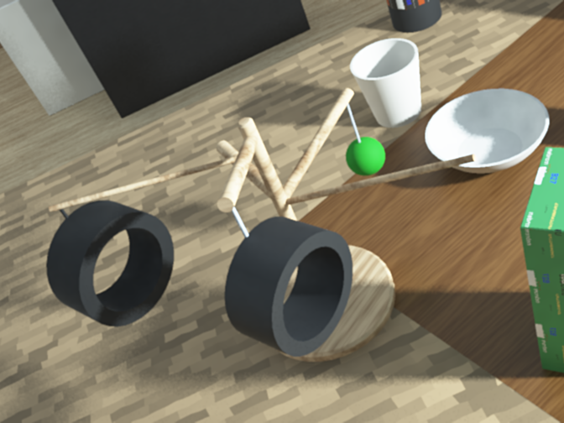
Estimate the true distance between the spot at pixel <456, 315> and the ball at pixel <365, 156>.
184 mm
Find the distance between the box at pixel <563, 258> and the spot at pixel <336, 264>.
171 mm
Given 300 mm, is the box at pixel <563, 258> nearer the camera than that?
No
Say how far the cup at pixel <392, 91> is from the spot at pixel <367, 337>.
334 mm
